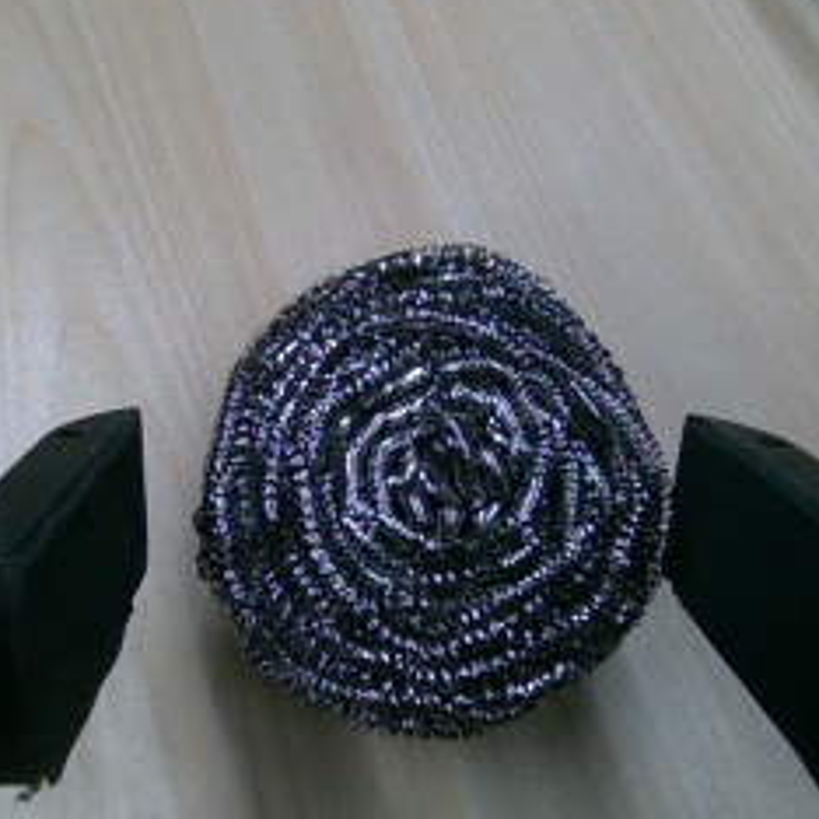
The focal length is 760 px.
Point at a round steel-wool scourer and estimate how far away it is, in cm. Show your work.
Position in the image: (432, 516)
Edge pixels: (309, 291), (538, 700)
Size in the image = √((538 - 309)² + (700 - 291)²) = 469 px
True size ≈ 6.0 cm
Distance = focal length · true size / size in the image = 760 · 6.0 / 469 = 9.7 cm
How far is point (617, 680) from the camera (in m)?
0.117
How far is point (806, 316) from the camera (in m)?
0.135
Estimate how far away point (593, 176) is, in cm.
14.4
